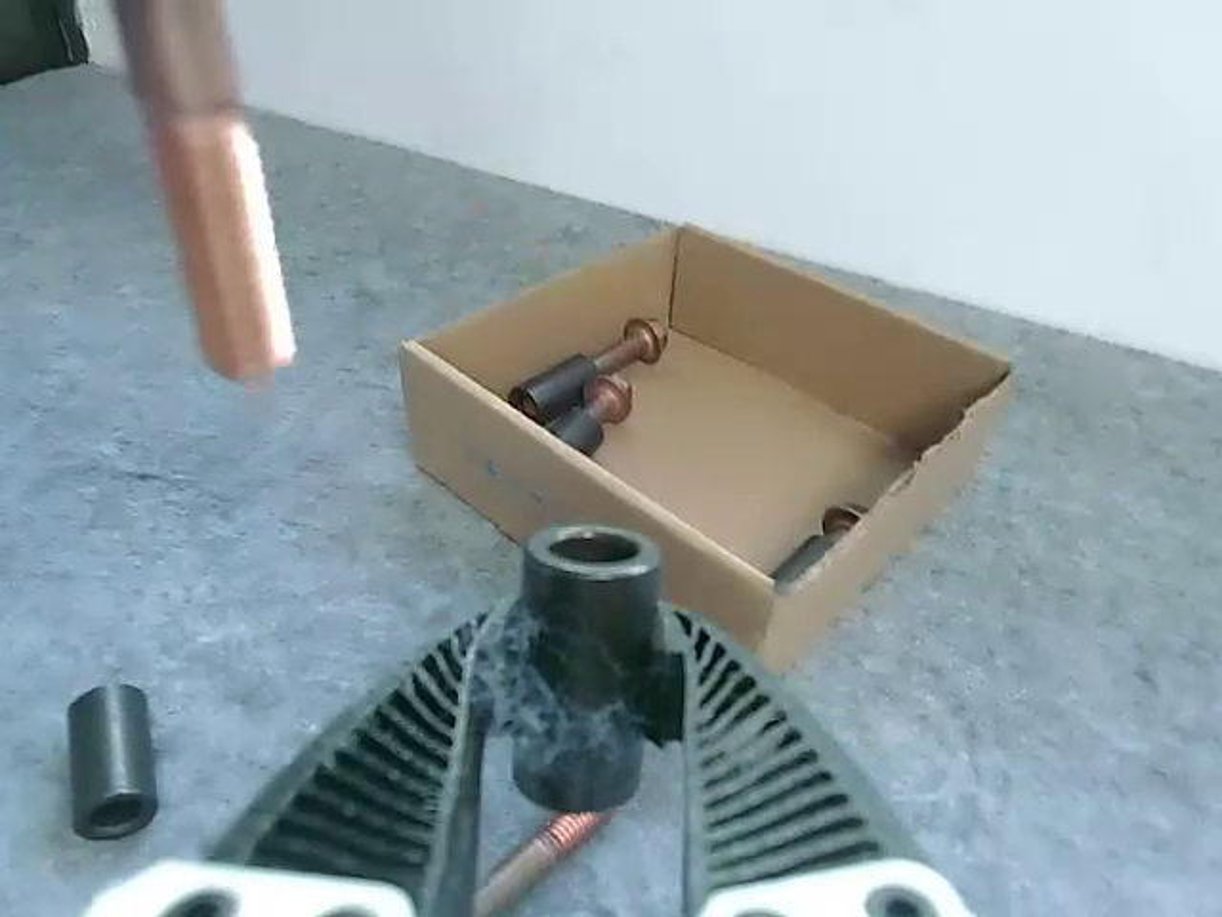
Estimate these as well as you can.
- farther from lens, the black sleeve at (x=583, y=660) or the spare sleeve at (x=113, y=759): spare sleeve
